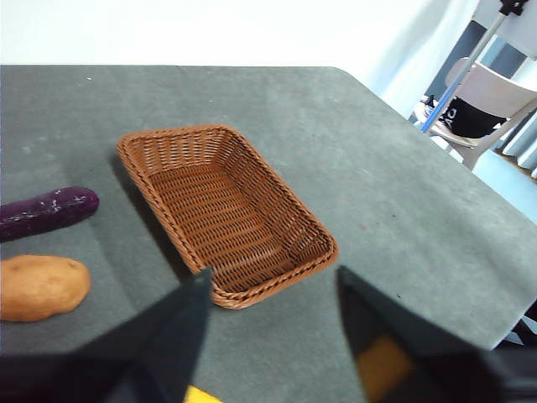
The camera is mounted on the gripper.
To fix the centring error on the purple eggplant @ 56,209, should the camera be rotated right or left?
left
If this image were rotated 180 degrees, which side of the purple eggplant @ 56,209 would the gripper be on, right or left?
left
